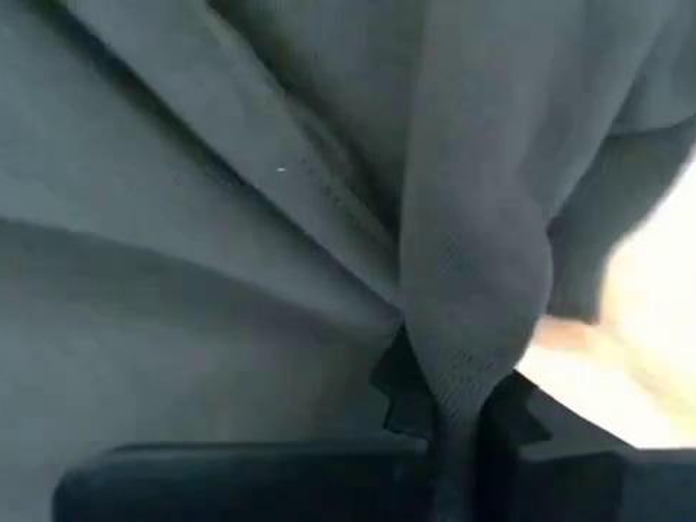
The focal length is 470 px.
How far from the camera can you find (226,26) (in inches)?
3.91

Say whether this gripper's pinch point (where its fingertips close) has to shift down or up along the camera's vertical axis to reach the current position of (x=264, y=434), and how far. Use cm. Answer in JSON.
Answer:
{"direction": "down", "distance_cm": 2.4}

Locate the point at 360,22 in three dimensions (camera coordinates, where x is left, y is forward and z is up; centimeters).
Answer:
(-0.3, 9.6, 4.9)

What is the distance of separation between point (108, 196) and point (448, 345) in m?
0.080

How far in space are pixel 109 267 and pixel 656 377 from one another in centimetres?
13.9

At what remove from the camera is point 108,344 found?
118 millimetres

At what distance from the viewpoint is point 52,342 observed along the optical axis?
4.65 inches

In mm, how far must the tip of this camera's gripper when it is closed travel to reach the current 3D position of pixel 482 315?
22

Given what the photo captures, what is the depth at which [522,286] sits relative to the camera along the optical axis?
90mm

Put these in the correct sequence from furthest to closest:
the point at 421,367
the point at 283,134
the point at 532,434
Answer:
the point at 283,134
the point at 421,367
the point at 532,434

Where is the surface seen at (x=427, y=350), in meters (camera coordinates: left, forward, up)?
(-0.015, 0.085, -0.016)

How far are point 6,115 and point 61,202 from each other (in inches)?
0.77

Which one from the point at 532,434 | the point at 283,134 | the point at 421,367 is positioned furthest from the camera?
the point at 283,134

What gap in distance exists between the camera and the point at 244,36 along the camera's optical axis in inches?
3.97

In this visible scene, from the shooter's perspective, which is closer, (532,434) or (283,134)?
(532,434)

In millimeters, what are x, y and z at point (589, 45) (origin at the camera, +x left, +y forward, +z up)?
(-51, 94, 45)

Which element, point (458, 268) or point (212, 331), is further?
point (212, 331)

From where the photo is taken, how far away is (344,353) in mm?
114

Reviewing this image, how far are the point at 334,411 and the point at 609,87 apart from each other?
3.86 inches

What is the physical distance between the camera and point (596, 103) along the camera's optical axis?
98 mm

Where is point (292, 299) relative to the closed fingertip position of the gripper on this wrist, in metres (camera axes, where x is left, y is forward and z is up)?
(0.034, 0.005, 0.010)

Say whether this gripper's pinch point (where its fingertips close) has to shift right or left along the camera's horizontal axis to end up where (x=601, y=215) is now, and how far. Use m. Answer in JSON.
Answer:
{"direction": "right", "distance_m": 0.041}

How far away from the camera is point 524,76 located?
8.9cm

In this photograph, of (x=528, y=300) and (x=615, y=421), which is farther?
(x=615, y=421)

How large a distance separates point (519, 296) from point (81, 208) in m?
0.096

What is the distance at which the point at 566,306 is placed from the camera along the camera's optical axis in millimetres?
114
